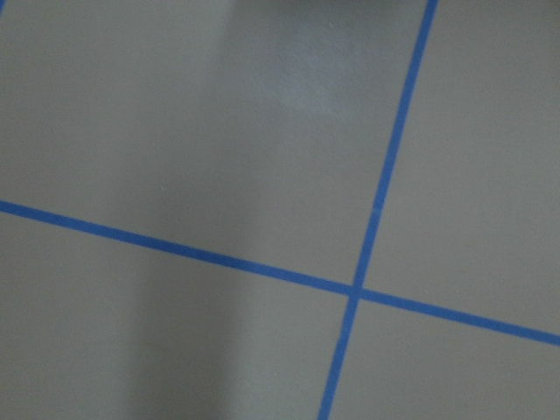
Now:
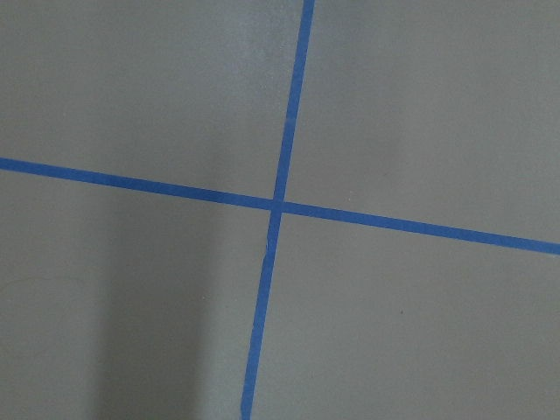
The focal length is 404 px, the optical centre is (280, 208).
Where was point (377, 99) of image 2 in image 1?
[460, 198]
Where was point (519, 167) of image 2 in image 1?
out of view
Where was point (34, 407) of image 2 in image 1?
out of view
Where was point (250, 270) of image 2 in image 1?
[324, 352]
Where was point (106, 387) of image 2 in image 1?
out of view
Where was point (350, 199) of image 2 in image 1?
[425, 292]
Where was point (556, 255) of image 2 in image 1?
out of view
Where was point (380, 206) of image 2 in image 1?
[453, 301]
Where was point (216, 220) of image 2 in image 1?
[296, 301]
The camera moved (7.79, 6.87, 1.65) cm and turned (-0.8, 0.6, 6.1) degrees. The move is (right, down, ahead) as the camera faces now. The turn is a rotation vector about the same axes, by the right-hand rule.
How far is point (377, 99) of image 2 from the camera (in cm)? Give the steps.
Same point in image 1: (460, 198)
Lens distortion: small
Corrected for the turn = (460, 198) rotated by (0.8, -0.6, -6.1) degrees = (453, 174)
Disparity in x = 453 − 377 = 76 px
Pixels from centre = 453 − 280 = 173 px
Depth = (focal length × move right − pixels from centre × move ahead) ÷ disparity = (404 × 7.79 − 173 × 1.65) ÷ 76 = (3147.16 − 285.45) ÷ 76 = 2861.71 ÷ 76 = 37.7 cm
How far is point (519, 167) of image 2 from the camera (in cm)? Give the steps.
Same point in image 1: out of view, so can't triangulate
Depth ≈ 38.4 cm
